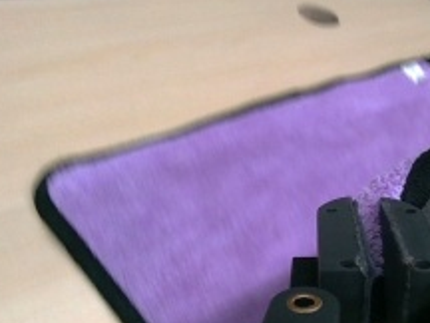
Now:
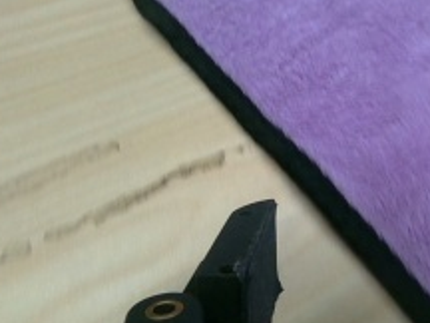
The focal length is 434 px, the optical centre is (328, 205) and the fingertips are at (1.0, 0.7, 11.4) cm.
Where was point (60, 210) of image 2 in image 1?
out of view
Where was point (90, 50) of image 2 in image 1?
out of view
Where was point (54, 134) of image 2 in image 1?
out of view
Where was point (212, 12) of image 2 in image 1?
[106, 222]
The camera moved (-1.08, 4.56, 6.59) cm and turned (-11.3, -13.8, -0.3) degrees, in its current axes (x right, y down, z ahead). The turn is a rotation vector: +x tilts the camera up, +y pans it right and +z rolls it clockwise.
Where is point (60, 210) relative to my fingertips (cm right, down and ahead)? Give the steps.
Same point in image 1: out of view, so can't triangulate
Depth ~ 13.9 cm
Right of the camera = (x - centre x) * depth / focal length = (60 - 328) * 13.9 / 434 = -8.6 cm
Down from the camera = (y - centre y) * depth / focal length = (210 - 205) * 13.9 / 434 = 0.2 cm
From the fingertips = (right, down, depth) - fingertips = (-8.6, 0.2, 13.9) - (1.0, 0.7, 11.4) = (-9.6, -0.5, 2.5) cm
Would the fingertips close on that exact spot? no
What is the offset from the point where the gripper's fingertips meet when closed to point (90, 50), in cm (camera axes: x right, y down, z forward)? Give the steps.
Same point in image 1: out of view, so can't triangulate
Depth ~ 17.6 cm
Right of the camera = (x - centre x) * depth / focal length = (90 - 328) * 17.6 / 434 = -9.7 cm
Down from the camera = (y - centre y) * depth / focal length = (50 - 205) * 17.6 / 434 = -6.3 cm
From the fingertips = (right, down, depth) - fingertips = (-9.7, -6.3, 17.6) - (1.0, 0.7, 11.4) = (-10.7, -7.0, 6.2) cm
Would the fingertips close on that exact spot? no
